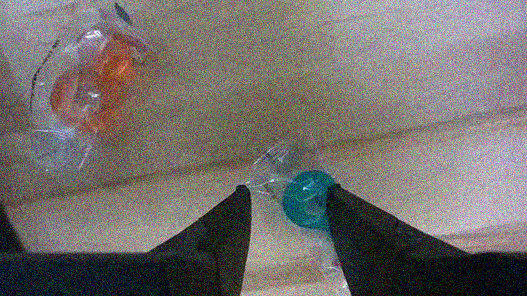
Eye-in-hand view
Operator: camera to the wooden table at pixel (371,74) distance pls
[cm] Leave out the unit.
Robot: 10.8
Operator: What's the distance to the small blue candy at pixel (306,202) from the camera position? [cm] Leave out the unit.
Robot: 11.0
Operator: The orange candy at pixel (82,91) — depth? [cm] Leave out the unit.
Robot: 11.1
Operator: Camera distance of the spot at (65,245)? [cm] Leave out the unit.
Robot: 13.5
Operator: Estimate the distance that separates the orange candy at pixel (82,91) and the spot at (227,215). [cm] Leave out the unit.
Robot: 8.6
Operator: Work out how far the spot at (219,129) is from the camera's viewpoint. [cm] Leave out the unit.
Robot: 11.6
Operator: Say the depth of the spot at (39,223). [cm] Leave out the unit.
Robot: 13.1
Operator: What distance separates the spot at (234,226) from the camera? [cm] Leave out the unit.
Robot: 7.3
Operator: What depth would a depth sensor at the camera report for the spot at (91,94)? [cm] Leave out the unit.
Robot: 11.2
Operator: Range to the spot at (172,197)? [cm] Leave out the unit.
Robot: 12.6
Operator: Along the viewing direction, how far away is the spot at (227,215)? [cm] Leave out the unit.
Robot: 7.8
